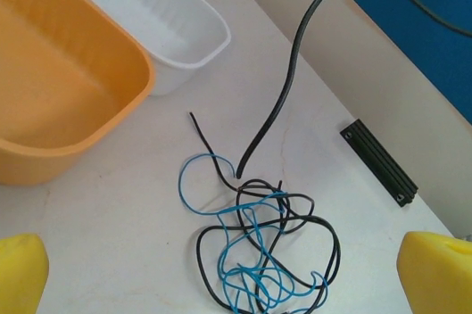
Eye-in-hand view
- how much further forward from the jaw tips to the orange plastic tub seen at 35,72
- 9.0in
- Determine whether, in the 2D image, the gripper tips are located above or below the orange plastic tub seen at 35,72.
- below
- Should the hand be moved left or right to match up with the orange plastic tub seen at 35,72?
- left
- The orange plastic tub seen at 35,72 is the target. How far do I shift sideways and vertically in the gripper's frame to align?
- 6.5in to the left / 1.0in down
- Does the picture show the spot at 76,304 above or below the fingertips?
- below
